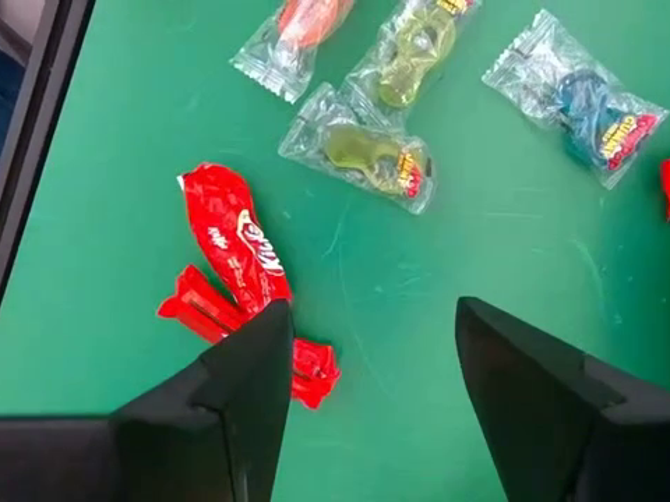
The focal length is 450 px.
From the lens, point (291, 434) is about 23cm away.
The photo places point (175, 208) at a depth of 22cm.
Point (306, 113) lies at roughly 21cm from the camera.
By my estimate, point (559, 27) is 20cm from the camera.
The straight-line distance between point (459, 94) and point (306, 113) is 7cm.
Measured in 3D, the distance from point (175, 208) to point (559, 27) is 20cm.
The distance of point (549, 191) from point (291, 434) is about 17cm.
